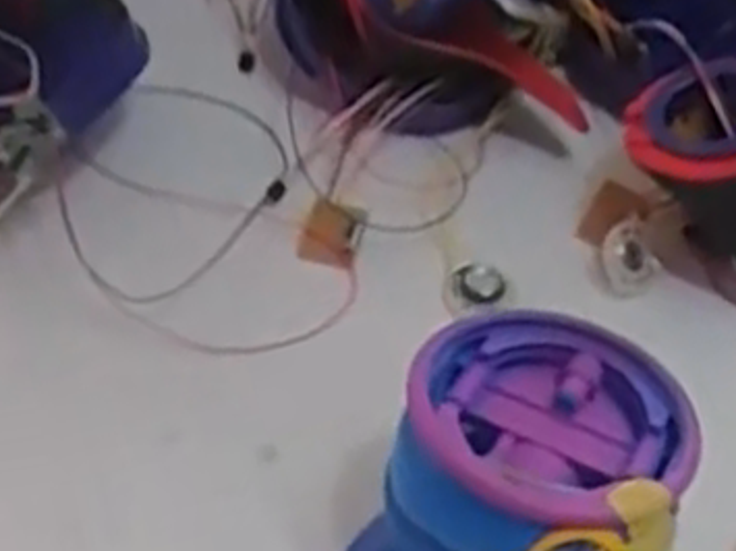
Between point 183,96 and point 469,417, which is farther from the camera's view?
point 183,96

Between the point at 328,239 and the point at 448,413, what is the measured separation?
150 mm

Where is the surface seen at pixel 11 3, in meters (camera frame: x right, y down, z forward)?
(-0.129, -0.099, 0.556)

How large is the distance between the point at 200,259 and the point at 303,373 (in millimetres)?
57

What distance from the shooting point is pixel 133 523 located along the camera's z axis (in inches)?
23.92

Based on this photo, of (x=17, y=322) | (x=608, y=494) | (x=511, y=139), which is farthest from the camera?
(x=511, y=139)

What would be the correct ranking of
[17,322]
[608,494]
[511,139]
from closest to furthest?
1. [608,494]
2. [17,322]
3. [511,139]

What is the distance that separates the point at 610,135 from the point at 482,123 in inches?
2.04

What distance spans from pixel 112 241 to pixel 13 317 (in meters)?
0.043

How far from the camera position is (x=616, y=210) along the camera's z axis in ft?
1.826

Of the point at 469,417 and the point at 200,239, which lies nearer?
the point at 469,417

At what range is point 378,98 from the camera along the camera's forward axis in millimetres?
588

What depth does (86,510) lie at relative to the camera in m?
0.603

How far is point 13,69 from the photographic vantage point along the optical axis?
549 millimetres

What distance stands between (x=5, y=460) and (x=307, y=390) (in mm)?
137

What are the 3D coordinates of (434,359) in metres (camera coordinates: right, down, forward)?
(0.019, 0.024, 0.423)

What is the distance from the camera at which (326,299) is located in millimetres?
540

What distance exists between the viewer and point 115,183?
56.0 centimetres

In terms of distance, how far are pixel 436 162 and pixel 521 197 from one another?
1.45 inches

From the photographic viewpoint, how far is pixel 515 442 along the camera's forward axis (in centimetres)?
42.5

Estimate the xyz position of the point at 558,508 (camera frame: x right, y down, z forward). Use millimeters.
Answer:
(50, 61, 392)

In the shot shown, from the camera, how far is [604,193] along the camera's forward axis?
562 millimetres

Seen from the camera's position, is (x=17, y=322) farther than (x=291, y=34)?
No
